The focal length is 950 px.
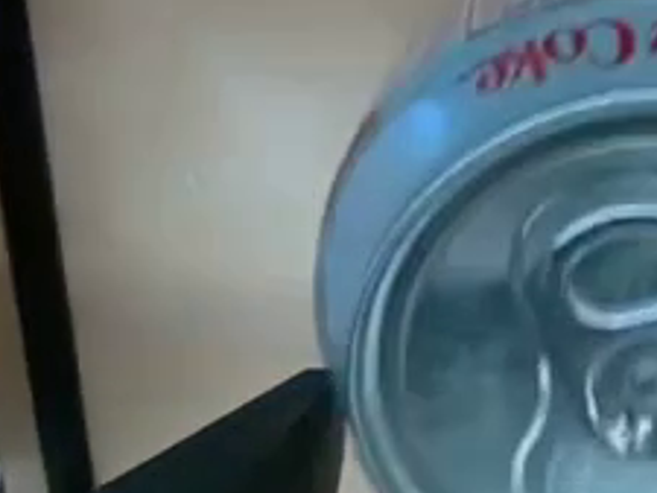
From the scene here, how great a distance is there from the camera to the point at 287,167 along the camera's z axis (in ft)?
0.688

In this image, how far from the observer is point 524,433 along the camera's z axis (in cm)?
8.9

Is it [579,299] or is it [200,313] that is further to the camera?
[200,313]

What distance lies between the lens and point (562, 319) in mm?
86

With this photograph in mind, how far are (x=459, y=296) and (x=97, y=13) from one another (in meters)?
0.141

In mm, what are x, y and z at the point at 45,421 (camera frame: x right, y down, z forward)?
(-64, 41, 241)

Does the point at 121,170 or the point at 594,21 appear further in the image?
the point at 121,170

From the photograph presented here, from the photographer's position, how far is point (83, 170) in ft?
0.718

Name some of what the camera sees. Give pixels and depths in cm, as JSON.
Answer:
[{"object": "silver Diet Coke can", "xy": [632, 348], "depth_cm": 8.5}]

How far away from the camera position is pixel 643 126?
0.078 meters

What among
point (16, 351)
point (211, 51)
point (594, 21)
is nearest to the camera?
point (594, 21)

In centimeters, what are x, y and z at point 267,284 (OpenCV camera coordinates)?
(-1.2, 0.8, 22.1)

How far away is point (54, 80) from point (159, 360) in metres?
0.066

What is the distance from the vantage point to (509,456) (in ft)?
0.296

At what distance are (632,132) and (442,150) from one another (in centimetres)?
1.7

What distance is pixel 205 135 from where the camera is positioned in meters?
0.210

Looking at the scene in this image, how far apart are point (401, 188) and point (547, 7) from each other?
0.071 feet

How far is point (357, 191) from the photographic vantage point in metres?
0.091
